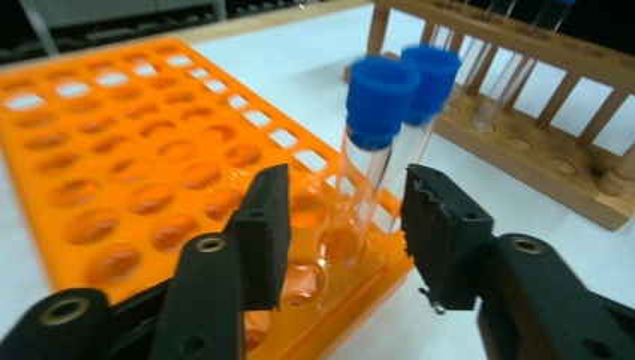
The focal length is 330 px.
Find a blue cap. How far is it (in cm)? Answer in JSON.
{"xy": [384, 80], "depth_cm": 7.6}
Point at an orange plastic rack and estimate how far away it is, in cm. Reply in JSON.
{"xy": [141, 138], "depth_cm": 16.2}
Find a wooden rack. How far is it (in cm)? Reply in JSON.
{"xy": [554, 161], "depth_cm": 22.9}
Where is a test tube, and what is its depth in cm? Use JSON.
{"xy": [551, 17], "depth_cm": 20.2}
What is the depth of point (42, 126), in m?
0.17
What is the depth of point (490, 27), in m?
0.21
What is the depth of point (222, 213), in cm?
13.5
